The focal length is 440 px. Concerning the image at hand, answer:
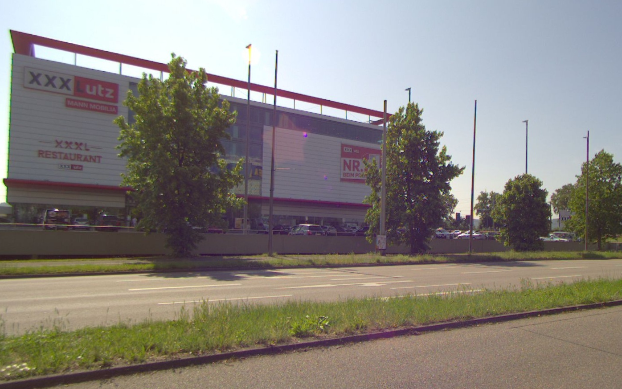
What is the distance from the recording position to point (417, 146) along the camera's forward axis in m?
31.0

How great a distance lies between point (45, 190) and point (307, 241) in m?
55.6

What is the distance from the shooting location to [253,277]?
13.9 m

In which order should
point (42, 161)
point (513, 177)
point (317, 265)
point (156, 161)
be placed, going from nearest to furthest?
point (317, 265) → point (156, 161) → point (513, 177) → point (42, 161)

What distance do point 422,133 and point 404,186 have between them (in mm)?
5045

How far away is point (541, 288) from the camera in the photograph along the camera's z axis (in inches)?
339

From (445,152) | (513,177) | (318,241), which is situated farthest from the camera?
(513,177)

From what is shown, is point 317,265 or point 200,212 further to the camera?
point 200,212

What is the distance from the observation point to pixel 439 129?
3053 centimetres

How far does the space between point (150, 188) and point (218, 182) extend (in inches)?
130

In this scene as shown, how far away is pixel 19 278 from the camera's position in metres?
14.0

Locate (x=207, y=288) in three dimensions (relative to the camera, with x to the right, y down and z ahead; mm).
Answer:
(-2519, 2241, 10975)

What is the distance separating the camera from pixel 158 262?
1748 cm

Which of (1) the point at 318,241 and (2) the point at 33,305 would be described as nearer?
(2) the point at 33,305

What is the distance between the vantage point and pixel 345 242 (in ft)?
114

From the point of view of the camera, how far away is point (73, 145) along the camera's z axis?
7332 cm

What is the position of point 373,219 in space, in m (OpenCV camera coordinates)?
(4.24, 1.60, 29.35)

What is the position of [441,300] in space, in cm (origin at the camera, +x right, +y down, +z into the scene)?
(220, 170, 713)

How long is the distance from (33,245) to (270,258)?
13922 millimetres

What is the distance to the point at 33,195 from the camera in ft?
231

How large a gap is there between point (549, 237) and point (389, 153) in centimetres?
2942

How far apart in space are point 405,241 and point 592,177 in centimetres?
2525

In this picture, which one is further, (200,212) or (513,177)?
(513,177)
